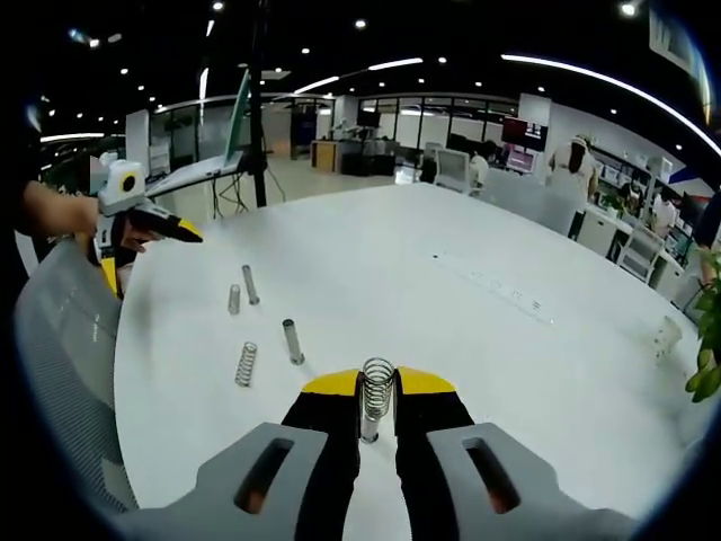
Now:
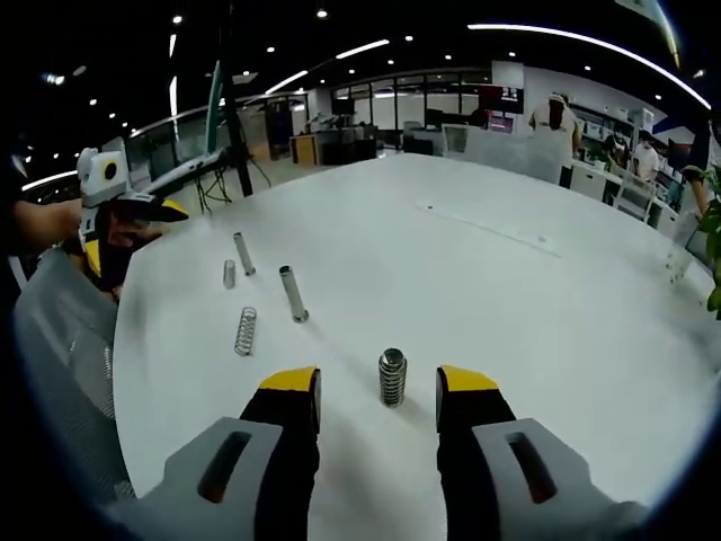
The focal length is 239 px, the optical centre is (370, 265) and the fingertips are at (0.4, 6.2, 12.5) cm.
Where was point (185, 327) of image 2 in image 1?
[189, 346]
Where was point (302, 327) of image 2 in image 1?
[298, 369]
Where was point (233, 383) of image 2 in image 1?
[232, 411]
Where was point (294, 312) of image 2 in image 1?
[292, 354]
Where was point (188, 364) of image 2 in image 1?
[191, 384]
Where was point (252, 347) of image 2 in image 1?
[251, 379]
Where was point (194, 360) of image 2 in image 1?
[197, 381]
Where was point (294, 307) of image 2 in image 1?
[292, 350]
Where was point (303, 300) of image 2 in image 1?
[299, 345]
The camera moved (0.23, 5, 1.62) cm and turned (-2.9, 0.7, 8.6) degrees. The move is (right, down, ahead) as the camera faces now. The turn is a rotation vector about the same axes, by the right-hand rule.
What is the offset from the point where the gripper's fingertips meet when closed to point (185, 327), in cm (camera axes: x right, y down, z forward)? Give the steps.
In image 1: (189, 346)
Lens distortion: too large to triangulate
Depth ≈ 20.9 cm
Right of the camera ≈ -21.5 cm
Down from the camera ≈ 7.2 cm
Offset = (right, down, depth) - fingertips = (-21.5, 7.2, 20.9) - (0.4, 6.2, 12.5) = (-21.9, 1.0, 8.4) cm
If I closed now, would that point be between the fingertips? no
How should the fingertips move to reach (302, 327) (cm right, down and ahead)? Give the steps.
In image 1: (298, 369)
Lens distortion: too large to triangulate
Depth ≈ 21.5 cm
Right of the camera ≈ -6.4 cm
Down from the camera ≈ 5.8 cm
Offset = (right, down, depth) - fingertips = (-6.4, 5.8, 21.5) - (0.4, 6.2, 12.5) = (-6.8, -0.4, 9.0) cm
If I closed now, would that point be between the fingertips? no
